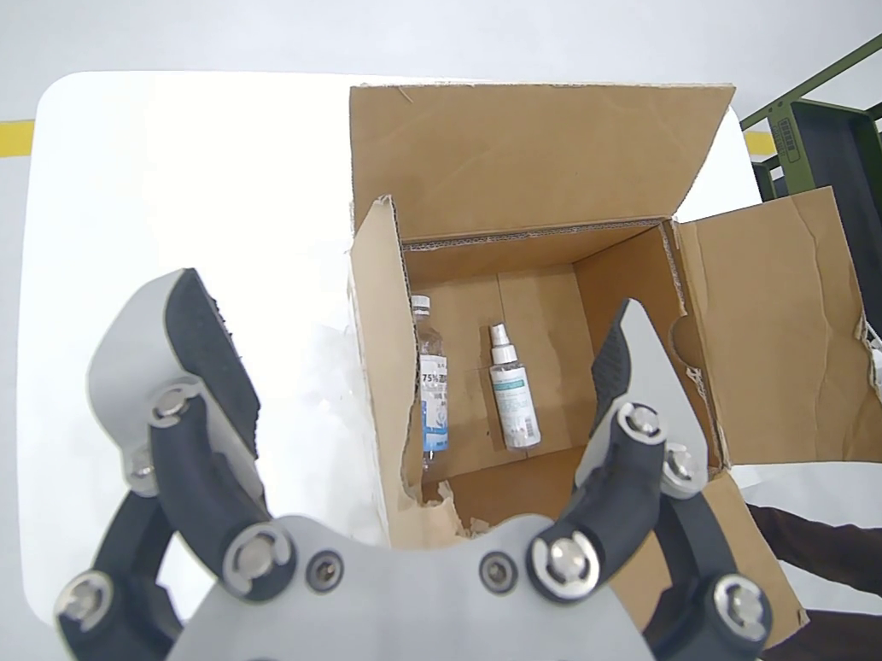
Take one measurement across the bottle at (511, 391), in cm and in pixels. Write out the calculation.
Real size ≈ 13.8 cm
Endpoints: (496, 325), (525, 449)
Size in the image = sqrt((525 - 496)^2 + (449 - 325)^2) = 127 px
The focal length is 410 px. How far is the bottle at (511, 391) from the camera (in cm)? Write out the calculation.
Depth = focal length * real size / size in the image = 410 * 13.8 / 127 = 44.6 cm
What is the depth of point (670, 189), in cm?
35.4
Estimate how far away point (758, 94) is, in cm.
159.9
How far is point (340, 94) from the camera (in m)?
0.516
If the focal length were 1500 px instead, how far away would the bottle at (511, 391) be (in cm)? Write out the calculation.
Depth = focal length * real size / size in the image = 1500 * 13.8 / 127 = 163.0 cm
